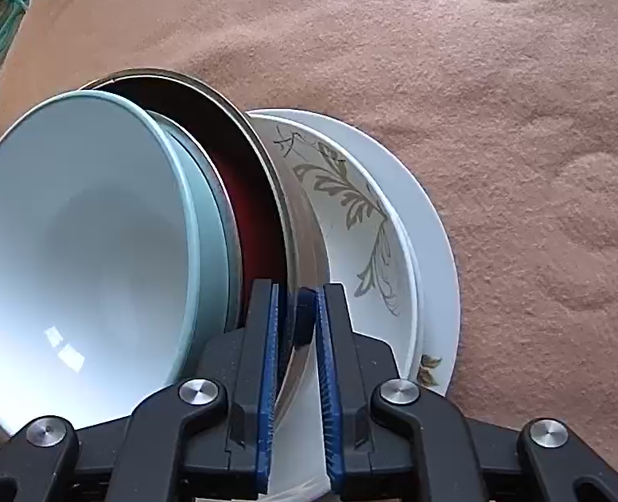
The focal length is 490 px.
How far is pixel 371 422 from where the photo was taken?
82 mm

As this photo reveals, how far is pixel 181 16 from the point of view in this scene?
0.317m

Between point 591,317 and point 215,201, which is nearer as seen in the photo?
point 215,201

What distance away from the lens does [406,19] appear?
0.807 ft

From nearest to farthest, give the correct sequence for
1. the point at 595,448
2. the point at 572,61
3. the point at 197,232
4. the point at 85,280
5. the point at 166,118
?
the point at 197,232 < the point at 166,118 < the point at 85,280 < the point at 595,448 < the point at 572,61

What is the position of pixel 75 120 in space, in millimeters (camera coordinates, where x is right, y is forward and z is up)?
(-75, 141, 40)

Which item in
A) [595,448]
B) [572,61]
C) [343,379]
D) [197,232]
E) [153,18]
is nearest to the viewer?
[343,379]

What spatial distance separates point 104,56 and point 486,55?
285 millimetres

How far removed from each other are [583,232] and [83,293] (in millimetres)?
209

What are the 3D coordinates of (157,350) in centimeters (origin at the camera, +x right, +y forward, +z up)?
(-4.9, 15.3, -3.3)

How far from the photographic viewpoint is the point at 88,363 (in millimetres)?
154

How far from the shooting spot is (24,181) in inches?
6.02

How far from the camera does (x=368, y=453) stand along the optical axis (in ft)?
0.247

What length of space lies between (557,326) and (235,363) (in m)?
0.162

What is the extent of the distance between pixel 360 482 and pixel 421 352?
12.9 cm

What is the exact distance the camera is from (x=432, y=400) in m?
0.082

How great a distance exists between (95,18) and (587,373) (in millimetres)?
435

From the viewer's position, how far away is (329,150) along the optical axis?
0.641ft

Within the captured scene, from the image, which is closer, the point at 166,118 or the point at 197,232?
the point at 197,232

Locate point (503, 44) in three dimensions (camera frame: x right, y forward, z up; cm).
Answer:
(10.2, 22.4, 10.3)

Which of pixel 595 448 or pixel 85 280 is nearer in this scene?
pixel 85 280

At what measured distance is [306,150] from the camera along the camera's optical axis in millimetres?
207
